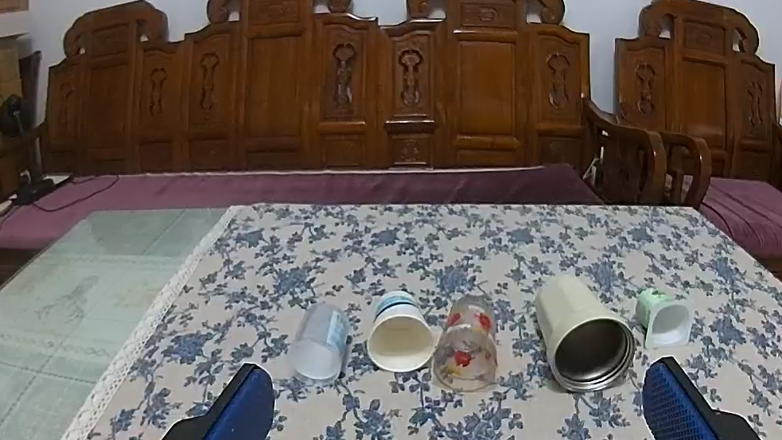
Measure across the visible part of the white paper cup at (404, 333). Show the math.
Real size ~ 7.2 cm
Opposite edges: (371, 322), (435, 344)
Size in the image = sqrt((435 - 371)**2 + (344 - 322)**2) = 68 px
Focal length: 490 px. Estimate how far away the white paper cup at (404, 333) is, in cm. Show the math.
Depth = focal length * real size / size in the image = 490 * 7.2 / 68 = 51.9 cm
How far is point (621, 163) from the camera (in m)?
1.275
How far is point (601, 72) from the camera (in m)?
1.623
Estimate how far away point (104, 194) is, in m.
1.279
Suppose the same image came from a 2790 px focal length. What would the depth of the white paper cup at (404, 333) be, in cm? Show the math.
Depth = focal length * real size / size in the image = 2790 * 7.2 / 68 = 295.4 cm
